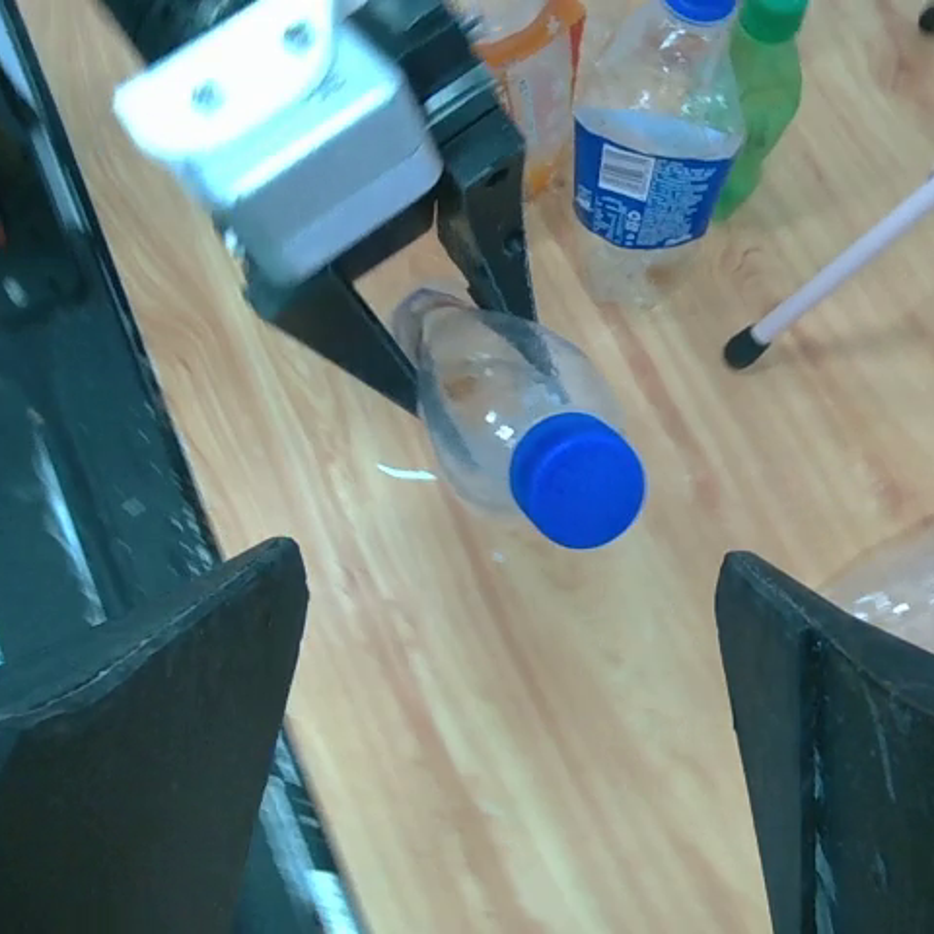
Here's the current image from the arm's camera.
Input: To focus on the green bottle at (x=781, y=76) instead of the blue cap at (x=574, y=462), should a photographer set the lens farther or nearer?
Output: Farther.
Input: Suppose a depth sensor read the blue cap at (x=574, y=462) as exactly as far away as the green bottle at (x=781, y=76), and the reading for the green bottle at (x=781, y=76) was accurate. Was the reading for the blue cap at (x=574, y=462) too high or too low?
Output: Too high.
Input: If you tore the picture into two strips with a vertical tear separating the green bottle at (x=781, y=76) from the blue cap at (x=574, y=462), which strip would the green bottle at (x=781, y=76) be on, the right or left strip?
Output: Right.
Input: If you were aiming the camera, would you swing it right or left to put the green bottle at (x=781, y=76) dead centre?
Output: Right.
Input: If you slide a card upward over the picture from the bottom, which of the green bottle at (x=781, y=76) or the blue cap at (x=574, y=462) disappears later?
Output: The green bottle.
